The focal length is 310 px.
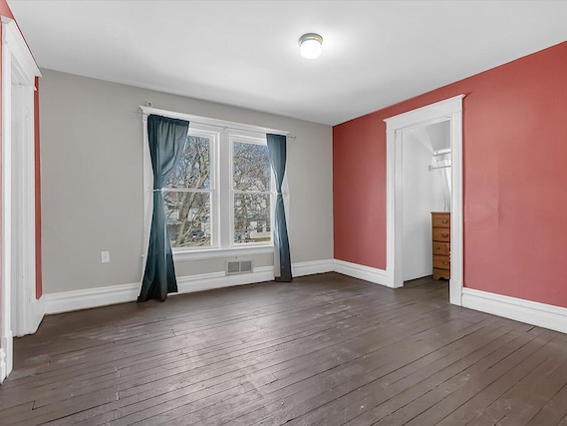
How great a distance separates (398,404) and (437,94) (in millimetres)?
3331

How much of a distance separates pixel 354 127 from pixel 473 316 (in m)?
3.10

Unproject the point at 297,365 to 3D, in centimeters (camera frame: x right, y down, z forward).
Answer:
(10, 106, 214)

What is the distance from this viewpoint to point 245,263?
4419mm

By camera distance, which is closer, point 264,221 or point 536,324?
point 536,324

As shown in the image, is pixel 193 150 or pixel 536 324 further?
pixel 193 150

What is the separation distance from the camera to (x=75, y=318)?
3.12m

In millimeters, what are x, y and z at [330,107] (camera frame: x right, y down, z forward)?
(662, -1478, 4291)

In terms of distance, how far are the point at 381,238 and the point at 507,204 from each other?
1730mm

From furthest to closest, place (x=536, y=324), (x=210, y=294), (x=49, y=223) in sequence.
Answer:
(x=210, y=294)
(x=49, y=223)
(x=536, y=324)

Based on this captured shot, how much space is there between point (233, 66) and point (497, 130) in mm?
2722

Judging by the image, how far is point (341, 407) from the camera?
167 centimetres

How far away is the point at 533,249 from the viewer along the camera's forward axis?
2.76 meters

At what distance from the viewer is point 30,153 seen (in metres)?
2.88

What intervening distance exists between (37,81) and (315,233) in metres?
3.90

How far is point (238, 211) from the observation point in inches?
176

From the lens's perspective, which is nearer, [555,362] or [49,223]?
[555,362]

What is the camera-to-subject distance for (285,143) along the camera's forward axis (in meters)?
4.70

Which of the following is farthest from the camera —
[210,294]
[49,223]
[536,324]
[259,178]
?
[259,178]

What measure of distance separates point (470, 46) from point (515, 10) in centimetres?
50

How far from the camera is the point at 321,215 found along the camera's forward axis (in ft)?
16.8

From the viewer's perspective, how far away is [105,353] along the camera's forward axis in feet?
7.82

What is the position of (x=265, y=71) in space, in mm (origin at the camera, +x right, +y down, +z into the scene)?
(-181, -1473, 3222)
